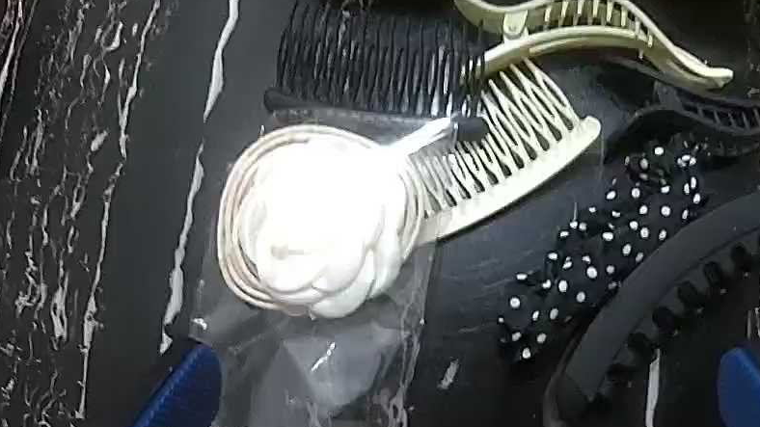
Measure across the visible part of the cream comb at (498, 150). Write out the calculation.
Real size ≈ 7.6 cm
Opposite edges: (422, 227), (559, 90)
Size in the image = √((559 - 422)² + (227 - 90)²) = 194 px
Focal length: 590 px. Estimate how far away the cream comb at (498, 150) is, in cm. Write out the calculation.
Distance from the camera = focal length × real size / size in the image = 590 × 7.6 / 194 = 23.1 cm
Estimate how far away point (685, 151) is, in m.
0.219
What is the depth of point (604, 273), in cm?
20.1
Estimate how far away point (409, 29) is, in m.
0.257
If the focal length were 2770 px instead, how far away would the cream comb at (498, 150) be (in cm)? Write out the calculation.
Distance from the camera = focal length × real size / size in the image = 2770 × 7.6 / 194 = 108.5 cm
